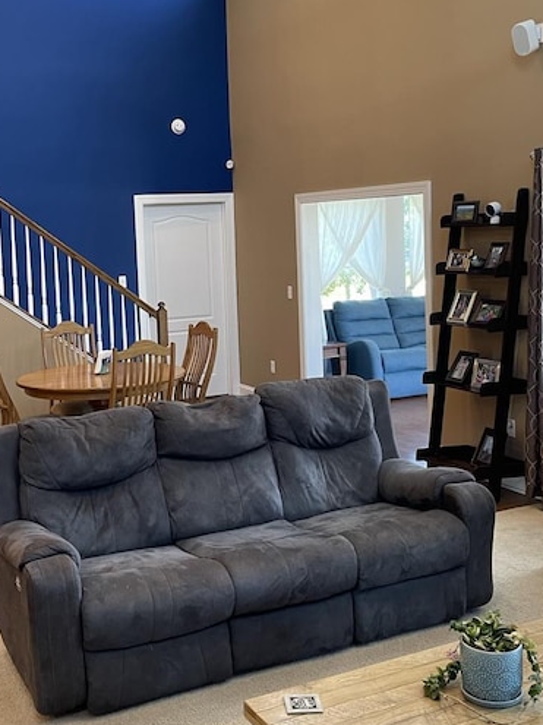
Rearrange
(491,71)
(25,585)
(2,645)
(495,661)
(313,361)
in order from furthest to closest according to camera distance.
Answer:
(313,361), (491,71), (2,645), (25,585), (495,661)

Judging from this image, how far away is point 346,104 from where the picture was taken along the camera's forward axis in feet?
24.5

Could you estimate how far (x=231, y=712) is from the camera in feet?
11.2

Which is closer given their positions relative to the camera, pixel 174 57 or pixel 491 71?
pixel 491 71

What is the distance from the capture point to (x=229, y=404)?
172 inches

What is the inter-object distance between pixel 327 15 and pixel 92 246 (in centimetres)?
306

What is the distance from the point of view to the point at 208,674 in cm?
358

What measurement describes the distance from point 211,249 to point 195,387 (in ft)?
8.85

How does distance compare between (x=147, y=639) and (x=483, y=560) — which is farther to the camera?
(x=483, y=560)

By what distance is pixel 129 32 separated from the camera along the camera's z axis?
8.67 m

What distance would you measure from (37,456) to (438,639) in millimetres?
1823

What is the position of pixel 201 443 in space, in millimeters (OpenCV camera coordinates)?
(-320, 361, 4216)

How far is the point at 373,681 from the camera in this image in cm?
272

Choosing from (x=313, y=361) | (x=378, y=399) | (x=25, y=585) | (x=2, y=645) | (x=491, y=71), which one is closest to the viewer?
(x=25, y=585)

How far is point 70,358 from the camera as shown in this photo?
7433 millimetres

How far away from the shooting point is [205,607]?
3490mm

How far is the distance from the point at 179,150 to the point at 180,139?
0.34 feet

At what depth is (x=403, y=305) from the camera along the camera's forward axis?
9.98 m

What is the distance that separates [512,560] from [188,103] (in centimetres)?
589

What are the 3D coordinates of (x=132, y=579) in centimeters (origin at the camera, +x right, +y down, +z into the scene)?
(-52, 80, 349)

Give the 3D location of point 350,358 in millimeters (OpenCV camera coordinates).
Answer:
(758, -49, 8964)

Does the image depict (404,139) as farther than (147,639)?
Yes

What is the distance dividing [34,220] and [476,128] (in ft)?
13.9
